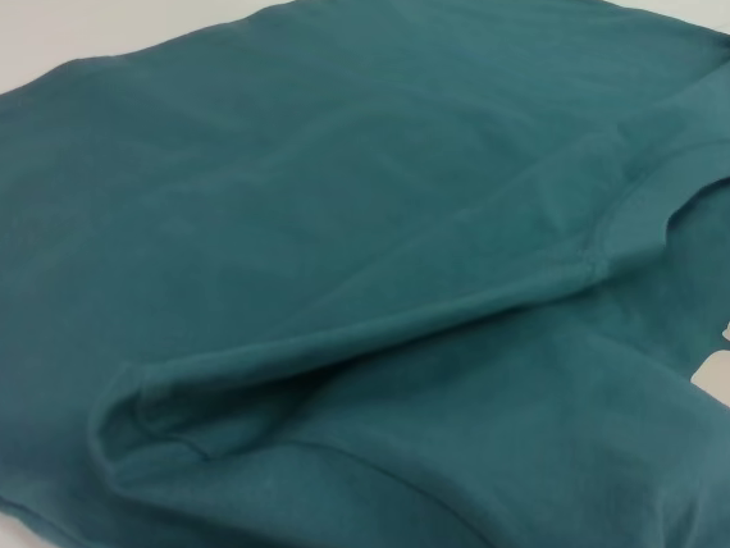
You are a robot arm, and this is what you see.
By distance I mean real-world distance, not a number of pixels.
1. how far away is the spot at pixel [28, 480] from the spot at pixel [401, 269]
15.6cm
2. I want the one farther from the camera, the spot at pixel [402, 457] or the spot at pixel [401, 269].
the spot at pixel [401, 269]
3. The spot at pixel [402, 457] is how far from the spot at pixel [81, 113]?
27.0cm
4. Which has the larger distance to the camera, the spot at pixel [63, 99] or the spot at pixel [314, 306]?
the spot at pixel [63, 99]
